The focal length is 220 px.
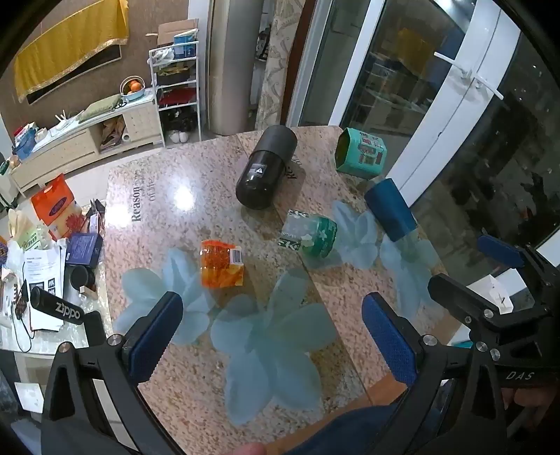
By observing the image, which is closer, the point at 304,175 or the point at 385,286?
the point at 385,286

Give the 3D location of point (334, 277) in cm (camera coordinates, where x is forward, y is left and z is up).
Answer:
(33.9, -9.6, -7.4)

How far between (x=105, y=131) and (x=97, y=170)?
36.7 cm

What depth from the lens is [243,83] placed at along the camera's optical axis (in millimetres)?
1286

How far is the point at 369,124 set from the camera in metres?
2.00

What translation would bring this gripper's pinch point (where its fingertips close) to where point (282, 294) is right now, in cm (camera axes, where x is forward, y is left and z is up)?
(18.2, -1.0, -5.8)

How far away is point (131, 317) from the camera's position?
0.822ft

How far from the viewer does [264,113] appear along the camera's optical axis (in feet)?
4.71

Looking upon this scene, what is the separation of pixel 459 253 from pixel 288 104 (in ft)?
5.93

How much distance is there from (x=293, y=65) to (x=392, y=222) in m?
1.42

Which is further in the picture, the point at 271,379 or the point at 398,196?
the point at 398,196

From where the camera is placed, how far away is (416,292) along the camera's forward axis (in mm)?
346

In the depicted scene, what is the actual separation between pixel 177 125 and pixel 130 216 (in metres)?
1.49

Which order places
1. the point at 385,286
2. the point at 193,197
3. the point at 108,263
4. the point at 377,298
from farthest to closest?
the point at 193,197, the point at 385,286, the point at 108,263, the point at 377,298

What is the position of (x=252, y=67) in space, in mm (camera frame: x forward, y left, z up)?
(1247, 175, 1236)

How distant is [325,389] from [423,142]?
0.83 meters

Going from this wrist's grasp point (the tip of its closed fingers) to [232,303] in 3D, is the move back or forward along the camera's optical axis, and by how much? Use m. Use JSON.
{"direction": "forward", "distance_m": 0.163}

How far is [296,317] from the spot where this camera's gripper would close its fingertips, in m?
0.19

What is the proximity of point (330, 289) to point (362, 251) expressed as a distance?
103 millimetres

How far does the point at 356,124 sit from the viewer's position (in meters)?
1.95

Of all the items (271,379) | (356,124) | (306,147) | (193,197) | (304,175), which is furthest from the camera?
(356,124)

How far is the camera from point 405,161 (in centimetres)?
72.6

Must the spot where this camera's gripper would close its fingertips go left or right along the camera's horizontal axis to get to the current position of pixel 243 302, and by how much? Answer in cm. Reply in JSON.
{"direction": "left", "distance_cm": 4.7}

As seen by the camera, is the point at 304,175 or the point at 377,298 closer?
the point at 377,298

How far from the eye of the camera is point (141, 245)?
31.1 centimetres

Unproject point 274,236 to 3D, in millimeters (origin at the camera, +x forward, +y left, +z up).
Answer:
(360, 2, -7)

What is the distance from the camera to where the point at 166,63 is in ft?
2.98
